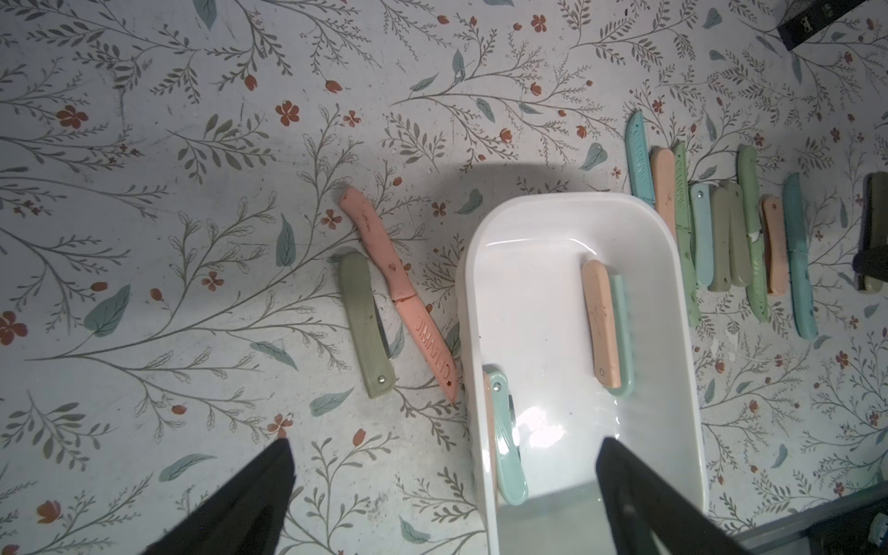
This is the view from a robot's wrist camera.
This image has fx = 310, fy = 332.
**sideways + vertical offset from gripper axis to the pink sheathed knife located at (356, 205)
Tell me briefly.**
Move the gripper 64 millimetres left and 29 millimetres up.

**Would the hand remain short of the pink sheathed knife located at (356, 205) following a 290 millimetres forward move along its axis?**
No.

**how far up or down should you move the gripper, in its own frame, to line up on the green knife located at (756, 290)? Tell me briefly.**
It's 71 millimetres down in the gripper's frame.

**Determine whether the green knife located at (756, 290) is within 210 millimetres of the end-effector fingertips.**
No.

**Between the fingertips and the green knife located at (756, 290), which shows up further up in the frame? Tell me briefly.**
The green knife located at (756, 290) is further up in the frame.

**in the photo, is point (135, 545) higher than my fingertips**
No.

